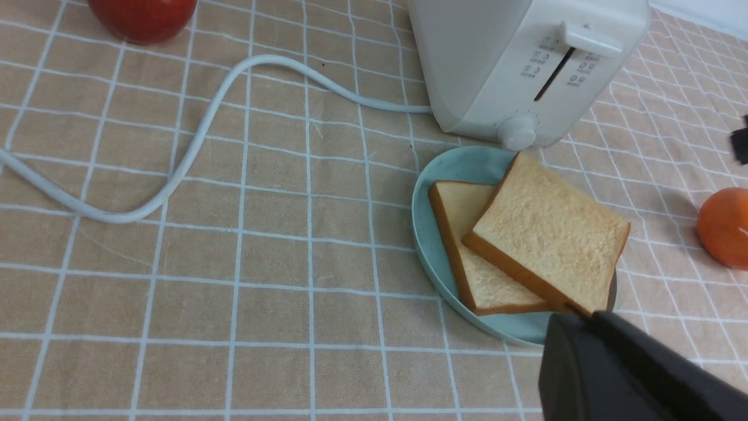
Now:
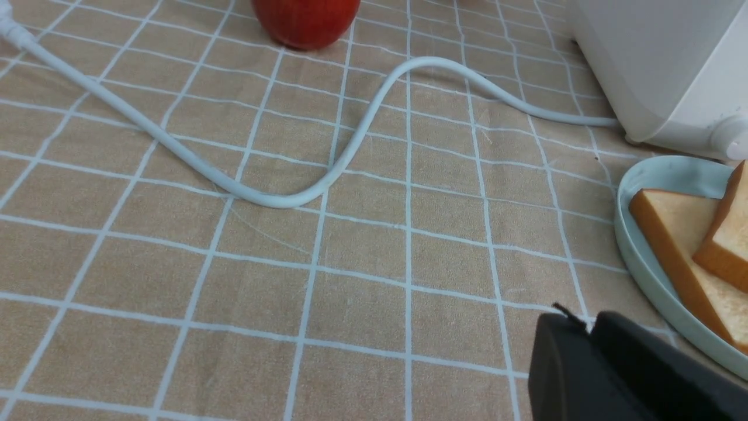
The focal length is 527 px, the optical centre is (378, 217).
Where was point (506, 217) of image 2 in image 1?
[326, 210]
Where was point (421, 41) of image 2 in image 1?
[264, 24]
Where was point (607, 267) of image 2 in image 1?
[401, 249]
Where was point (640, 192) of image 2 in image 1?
[434, 183]
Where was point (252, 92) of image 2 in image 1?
[93, 100]
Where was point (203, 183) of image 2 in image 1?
[50, 204]
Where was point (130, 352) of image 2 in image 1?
[1, 367]
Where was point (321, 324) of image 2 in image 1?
[160, 325]
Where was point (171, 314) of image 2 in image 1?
[33, 330]
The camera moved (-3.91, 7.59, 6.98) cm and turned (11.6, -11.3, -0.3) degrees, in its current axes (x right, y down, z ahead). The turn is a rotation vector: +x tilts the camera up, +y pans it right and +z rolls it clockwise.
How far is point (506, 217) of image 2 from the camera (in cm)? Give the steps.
Same point in image 1: (326, 210)
Lens distortion: small
Without the rotation = (326, 210) rotated by (-11.6, 11.3, 0.3) degrees = (430, 318)
Parallax in y = 318 - 217 = 101 px
Pixels from centre = 318 - 217 = 101 px
Depth = (focal length · move down - pixels from centre · move ahead) / parallax = (527 · 7.59 - 101 · 6.98) / 101 = (3999.93 - 704.98) / 101 = 3294.95 / 101 = 32.6 cm
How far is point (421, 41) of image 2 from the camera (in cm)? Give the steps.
Same point in image 1: (264, 24)
Lens distortion: small
Without the rotation = (264, 24) rotated by (-11.6, 11.3, 0.3) degrees = (374, 141)
Parallax in y = 141 - 41 = 100 px
Pixels from centre = 141 - 217 = -76 px
Depth = (focal length · move down - pixels from centre · move ahead) / parallax = (527 · 7.59 - (-76) · 6.98) / 100 = (3999.93 - (-530.48)) / 100 = 4530.41 / 100 = 45.3 cm
